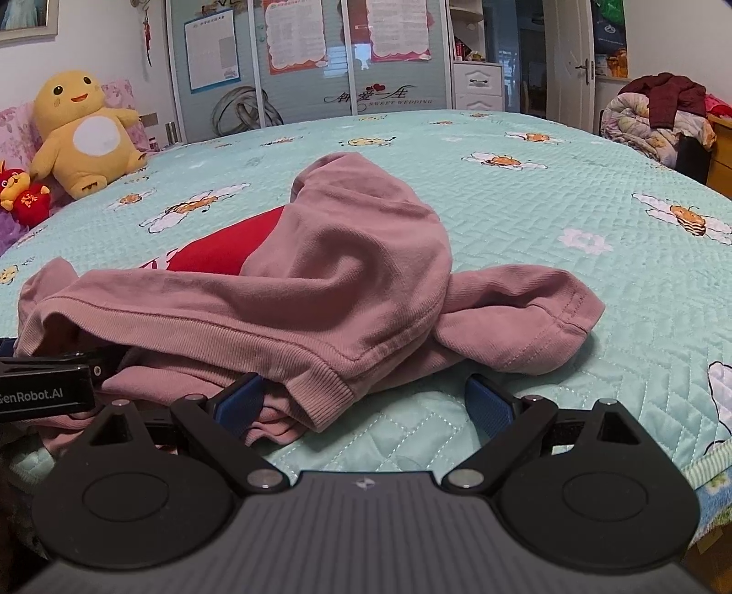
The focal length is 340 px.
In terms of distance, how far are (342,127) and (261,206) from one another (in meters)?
0.75

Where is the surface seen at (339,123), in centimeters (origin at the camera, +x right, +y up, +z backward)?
(-10.3, 64.6, -114.2)

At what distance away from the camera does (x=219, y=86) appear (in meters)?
1.99

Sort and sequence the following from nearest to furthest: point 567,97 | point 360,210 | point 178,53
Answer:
point 360,210 → point 178,53 → point 567,97

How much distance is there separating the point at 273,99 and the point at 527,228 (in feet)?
7.92

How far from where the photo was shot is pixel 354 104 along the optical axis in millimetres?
2128

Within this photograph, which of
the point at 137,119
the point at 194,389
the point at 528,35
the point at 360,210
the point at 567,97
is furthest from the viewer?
the point at 528,35

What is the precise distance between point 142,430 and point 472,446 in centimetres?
11.7

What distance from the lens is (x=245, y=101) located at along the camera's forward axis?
2.08 meters

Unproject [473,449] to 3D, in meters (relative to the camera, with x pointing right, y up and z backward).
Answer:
(0.042, -0.061, -0.123)

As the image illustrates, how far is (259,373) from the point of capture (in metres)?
0.14

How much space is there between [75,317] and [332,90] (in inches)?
96.12

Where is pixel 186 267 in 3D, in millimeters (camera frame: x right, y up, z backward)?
(-115, 20, -195)

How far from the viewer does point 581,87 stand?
1.88m

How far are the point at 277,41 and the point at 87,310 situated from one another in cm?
253.6

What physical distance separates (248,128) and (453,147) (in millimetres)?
2108

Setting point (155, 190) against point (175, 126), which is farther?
point (175, 126)

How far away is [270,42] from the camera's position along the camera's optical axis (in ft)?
6.03

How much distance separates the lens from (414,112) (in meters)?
1.29

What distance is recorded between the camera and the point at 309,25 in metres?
1.78

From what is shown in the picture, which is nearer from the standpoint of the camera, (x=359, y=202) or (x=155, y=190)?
(x=359, y=202)

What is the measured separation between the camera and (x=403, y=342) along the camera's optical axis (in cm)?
13.6

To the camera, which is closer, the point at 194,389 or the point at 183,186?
the point at 194,389
